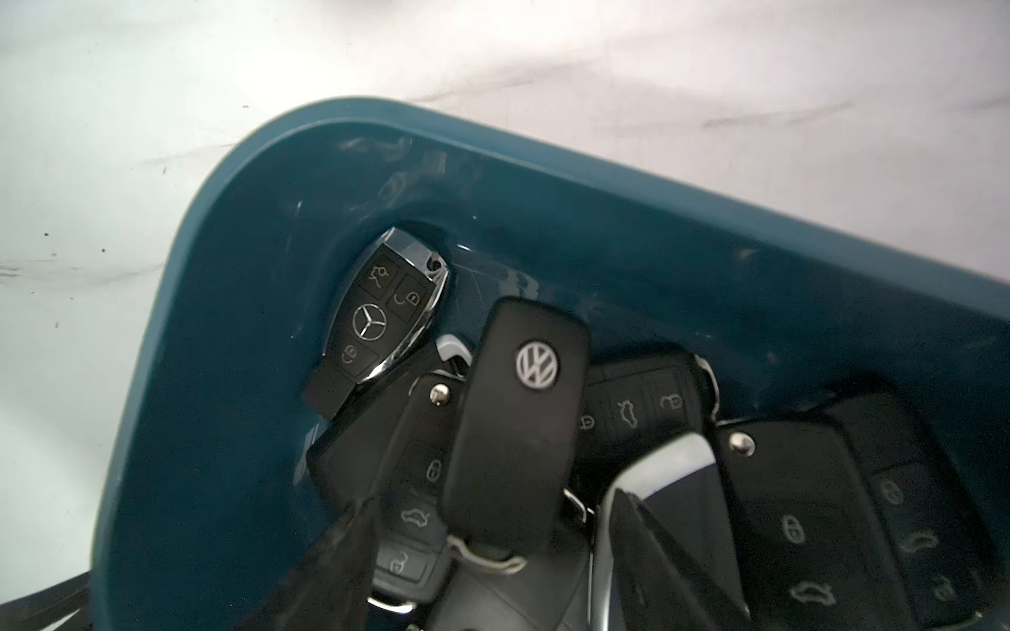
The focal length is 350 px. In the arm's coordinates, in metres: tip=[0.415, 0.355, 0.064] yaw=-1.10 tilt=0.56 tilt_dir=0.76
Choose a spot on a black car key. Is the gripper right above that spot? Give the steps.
Black car key: pixel (391, 298)
Where the gripper would land: (515, 465)
Error right in the image ≈ -0.043 m
Error up in the image ≈ 0.058 m
Image right, in the arm's axes = (cos(yaw), sin(yaw)) = (cos(-1.10), sin(-1.10)) = (0.454, -0.891)
Image up, in the arm's axes = (-sin(yaw), cos(yaw)) = (0.891, 0.454)
Move = error right × image right + error up × image up = -0.043 × (0.454, -0.891) + 0.058 × (0.891, 0.454) = (0.032, 0.065) m
Goal = tip + move = (0.415, 0.355) + (0.032, 0.065) = (0.447, 0.420) m
Distance to move = √(0.032² + 0.065²) = 0.072 m
Lined up (within 0.02 m)? 0.072 ≥ 0.02, so no
